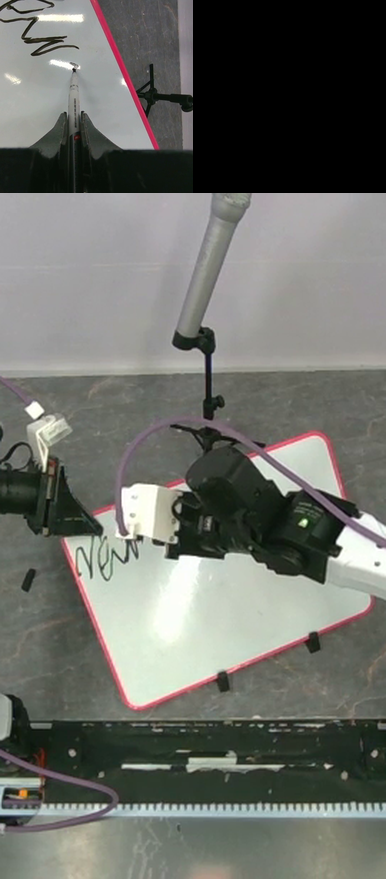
range the white marker near (73, 94) to the point at (97, 46): 5.7 centimetres.
additional distance the white marker near (73, 94) beyond the point at (77, 139): 4.7 centimetres.
depth separation the point at (39, 18) to the point at (175, 26): 39.8 centimetres.
